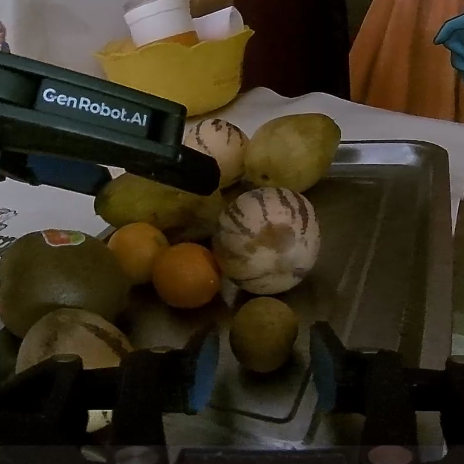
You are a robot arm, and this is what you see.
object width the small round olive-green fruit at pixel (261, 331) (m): 0.03
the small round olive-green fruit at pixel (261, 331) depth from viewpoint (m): 0.16
